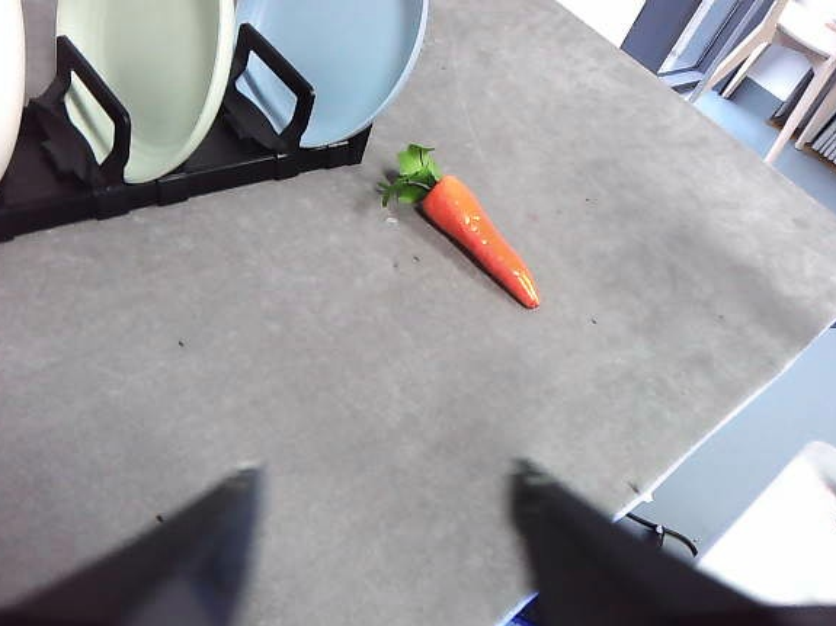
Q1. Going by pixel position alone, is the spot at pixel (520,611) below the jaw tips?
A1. yes

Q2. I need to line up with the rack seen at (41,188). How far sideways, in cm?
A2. 24.3 to the left

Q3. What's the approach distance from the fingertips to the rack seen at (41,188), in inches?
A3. 14.6

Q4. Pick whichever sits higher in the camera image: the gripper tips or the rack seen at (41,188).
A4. the rack seen at (41,188)

